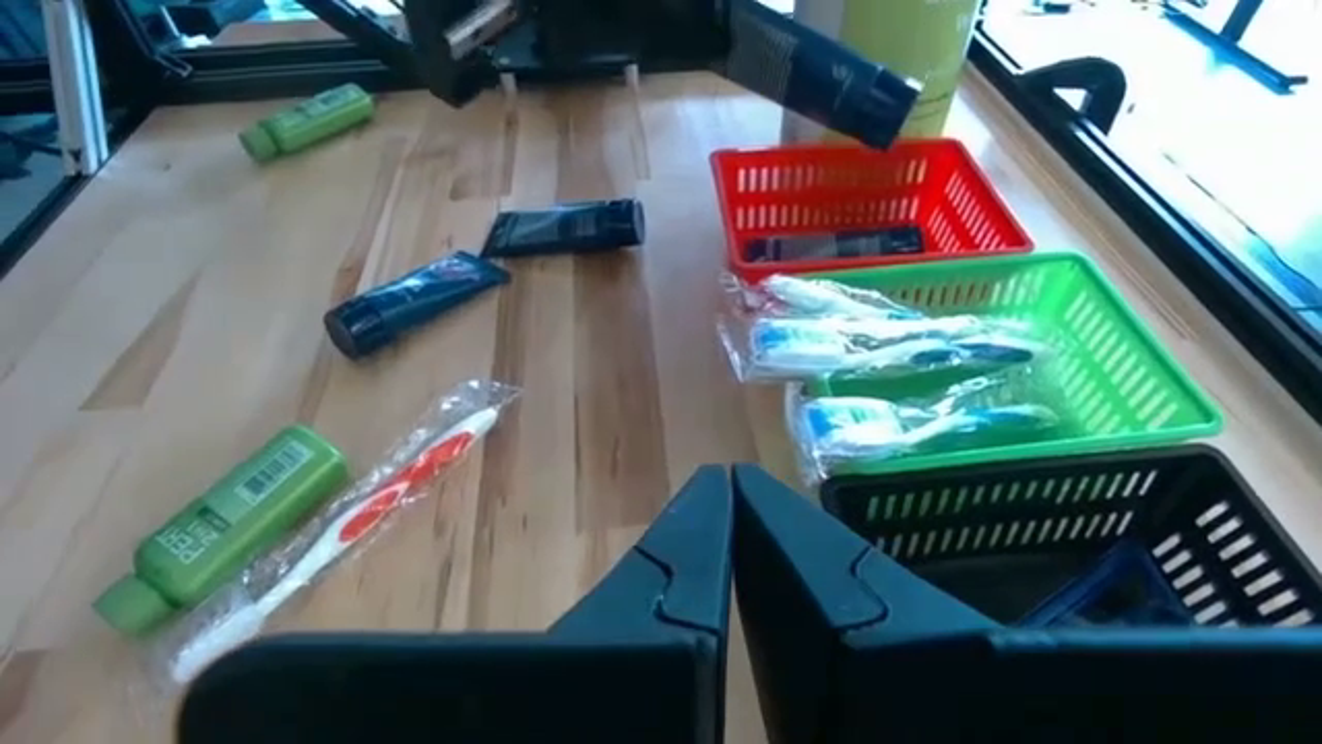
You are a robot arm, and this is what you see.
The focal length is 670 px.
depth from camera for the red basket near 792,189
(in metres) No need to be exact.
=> 0.41m.
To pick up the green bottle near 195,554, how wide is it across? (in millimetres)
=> 34mm.
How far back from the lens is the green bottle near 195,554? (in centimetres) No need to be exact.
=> 26cm.
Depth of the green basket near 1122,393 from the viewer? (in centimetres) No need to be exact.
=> 30cm.
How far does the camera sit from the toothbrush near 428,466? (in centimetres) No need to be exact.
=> 31cm.
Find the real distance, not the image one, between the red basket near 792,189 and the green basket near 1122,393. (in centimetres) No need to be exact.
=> 21cm.
